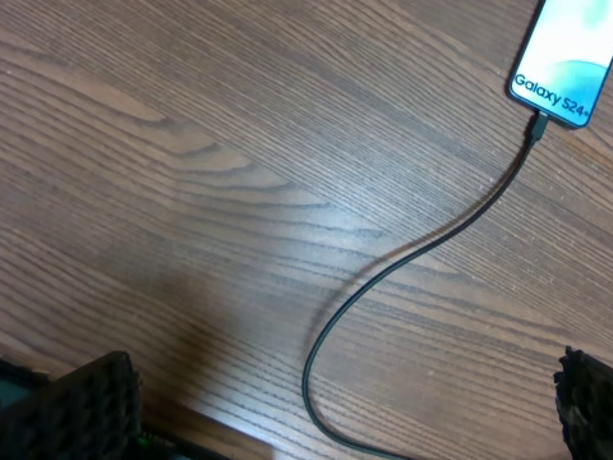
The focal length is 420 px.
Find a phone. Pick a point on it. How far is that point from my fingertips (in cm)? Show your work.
Where the fingertips would meet: pixel (332, 377), depth ≈ 9.5 cm
Phone: pixel (579, 31), depth ≈ 33.7 cm
Forward = object depth − fingertip depth = 33.7 − 9.5 = 24.2 cm
Right of the fingertips ≈ 20.0 cm
Down from the fingertips ≈ -19.7 cm
Total distance = √(forward² + right² + down²) = √(24.2² + 20.0² + (-19.7)²) = 37.1 cm
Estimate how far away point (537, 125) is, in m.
0.335
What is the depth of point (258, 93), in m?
0.311
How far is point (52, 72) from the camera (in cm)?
29.2
